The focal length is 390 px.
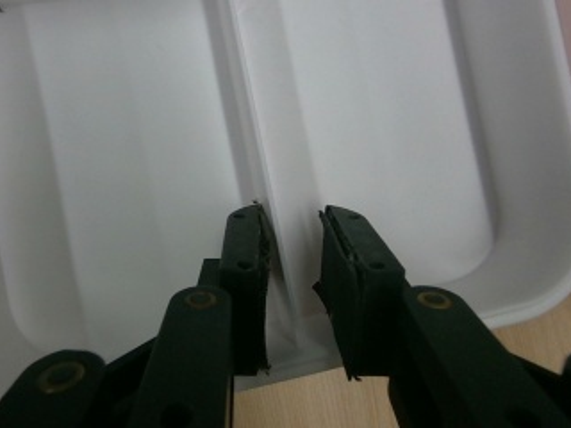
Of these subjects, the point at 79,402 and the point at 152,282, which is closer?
the point at 79,402

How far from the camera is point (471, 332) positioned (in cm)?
6.3

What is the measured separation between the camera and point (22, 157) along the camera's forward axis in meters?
0.165

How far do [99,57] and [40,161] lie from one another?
0.176 ft

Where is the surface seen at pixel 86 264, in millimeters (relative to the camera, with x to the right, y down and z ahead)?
(-87, 22, 163)

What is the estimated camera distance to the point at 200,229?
0.555 ft

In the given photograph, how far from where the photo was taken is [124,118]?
170mm

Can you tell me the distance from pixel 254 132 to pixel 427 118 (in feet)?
0.265

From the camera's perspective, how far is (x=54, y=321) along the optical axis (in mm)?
159

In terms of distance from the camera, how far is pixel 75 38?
168 millimetres

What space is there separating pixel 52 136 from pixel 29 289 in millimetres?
68

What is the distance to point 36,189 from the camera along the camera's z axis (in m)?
0.165

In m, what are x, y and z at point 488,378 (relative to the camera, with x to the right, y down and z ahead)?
(0.027, 0.022, 0.053)

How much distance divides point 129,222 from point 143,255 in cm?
1.6

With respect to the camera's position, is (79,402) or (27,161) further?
(27,161)

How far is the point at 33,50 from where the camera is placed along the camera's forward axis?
16.6 centimetres
